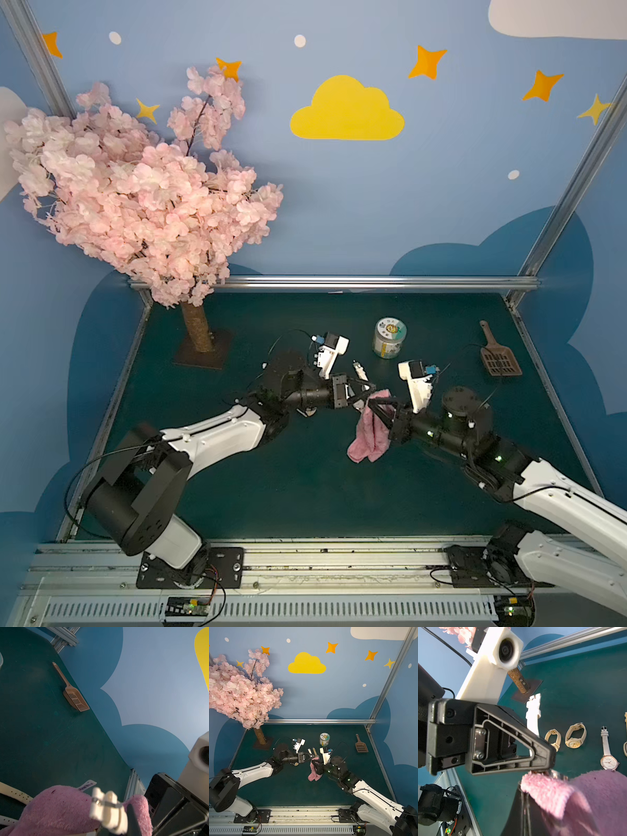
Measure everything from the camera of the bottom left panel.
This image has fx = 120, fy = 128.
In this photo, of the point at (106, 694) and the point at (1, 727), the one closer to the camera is the point at (1, 727).
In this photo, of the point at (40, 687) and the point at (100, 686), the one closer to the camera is the point at (40, 687).
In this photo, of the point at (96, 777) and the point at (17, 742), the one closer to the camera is the point at (17, 742).
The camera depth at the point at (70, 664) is 64.8 centimeters.
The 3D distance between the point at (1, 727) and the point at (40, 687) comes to 18.2 centimeters.
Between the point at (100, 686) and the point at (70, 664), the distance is 18.0 centimeters.
